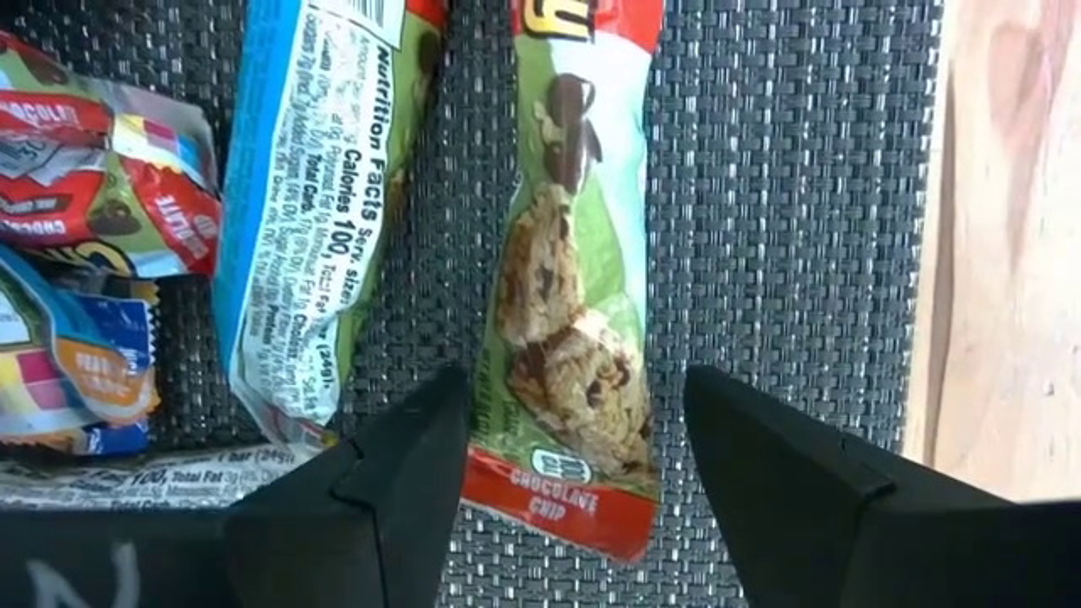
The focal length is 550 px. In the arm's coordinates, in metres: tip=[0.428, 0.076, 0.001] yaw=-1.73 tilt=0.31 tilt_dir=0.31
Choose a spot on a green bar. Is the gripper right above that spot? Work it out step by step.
Green bar: pixel (566, 271)
Spot straight below the gripper: (590, 394)
Gap right in the picture ≈ -0.003 m
Gap up in the picture ≈ 0.025 m
Picture right, in the arm's axes = (cos(yaw), sin(yaw)) = (cos(-1.73), sin(-1.73)) = (-0.159, -0.987)
Picture up, in the arm's axes = (-sin(yaw), cos(yaw)) = (0.987, -0.159)
Move = gap right × picture right + gap up × picture up = -0.003 × (-0.159, -0.987) + 0.025 × (0.987, -0.159) = (0.025, -0.001) m
New position = tip + move = (0.428, 0.076) + (0.025, -0.001) = (0.453, 0.075) m
Length of the move = √(0.025² + (-0.001)²) = 0.025 m
Lined up (within 0.02 m)? 0.025 ≥ 0.02, so no
